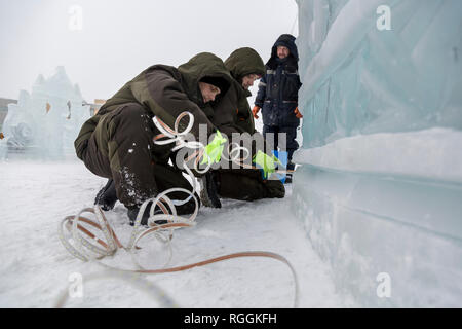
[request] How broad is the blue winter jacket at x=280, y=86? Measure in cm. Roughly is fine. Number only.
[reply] 50
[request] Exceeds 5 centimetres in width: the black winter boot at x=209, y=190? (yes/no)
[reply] yes
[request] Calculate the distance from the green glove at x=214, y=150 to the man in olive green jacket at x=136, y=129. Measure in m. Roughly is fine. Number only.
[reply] 0.41
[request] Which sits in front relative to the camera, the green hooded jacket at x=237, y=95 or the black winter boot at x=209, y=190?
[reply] black winter boot
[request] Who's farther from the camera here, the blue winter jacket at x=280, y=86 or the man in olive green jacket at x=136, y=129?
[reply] blue winter jacket
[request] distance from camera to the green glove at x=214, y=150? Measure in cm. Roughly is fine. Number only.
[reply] 161
